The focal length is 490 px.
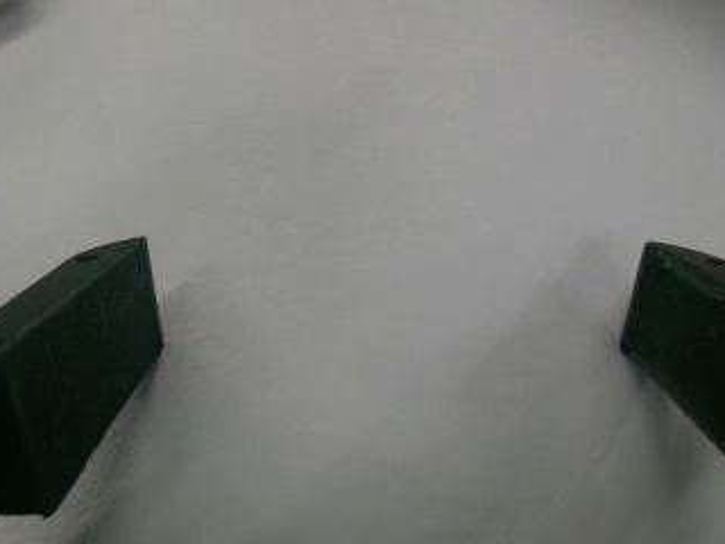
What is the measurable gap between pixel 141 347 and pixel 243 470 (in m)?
0.029

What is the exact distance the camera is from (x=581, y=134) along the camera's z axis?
0.122 metres

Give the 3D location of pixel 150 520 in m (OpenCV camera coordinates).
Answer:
(-0.037, 0.043, 0.085)

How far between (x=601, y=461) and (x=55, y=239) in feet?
0.394

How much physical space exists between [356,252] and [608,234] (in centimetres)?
5.7

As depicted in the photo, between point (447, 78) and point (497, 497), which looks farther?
point (447, 78)

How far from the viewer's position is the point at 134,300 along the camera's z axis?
8.0 centimetres

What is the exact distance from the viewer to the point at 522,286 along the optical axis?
10.5 cm

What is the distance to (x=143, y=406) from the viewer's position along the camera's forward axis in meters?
0.093

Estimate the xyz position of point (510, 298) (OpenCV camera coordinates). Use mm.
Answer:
(31, 5, 104)

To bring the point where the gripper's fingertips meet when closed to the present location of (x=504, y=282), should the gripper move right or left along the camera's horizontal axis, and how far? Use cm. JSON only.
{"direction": "right", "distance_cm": 2.1}

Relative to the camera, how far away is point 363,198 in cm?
11.2

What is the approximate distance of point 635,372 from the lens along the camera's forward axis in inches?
3.85

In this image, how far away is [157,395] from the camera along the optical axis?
9.4 centimetres

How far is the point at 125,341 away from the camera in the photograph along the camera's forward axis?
7.7cm

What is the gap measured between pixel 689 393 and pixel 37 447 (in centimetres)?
8.9

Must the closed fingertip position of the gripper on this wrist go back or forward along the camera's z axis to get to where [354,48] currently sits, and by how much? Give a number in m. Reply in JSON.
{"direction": "forward", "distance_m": 0.019}

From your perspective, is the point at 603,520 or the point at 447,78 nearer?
the point at 603,520

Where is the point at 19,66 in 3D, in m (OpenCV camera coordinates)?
(-0.088, -0.053, 0.125)

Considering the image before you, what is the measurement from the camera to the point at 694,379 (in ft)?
0.232

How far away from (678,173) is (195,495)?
0.127 m

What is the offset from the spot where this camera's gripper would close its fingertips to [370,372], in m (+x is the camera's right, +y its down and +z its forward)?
(-0.008, 0.018, -0.015)

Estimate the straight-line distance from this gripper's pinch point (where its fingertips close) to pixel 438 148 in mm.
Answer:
34

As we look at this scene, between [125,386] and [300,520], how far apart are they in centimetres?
3.8

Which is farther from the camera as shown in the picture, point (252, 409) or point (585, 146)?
point (585, 146)
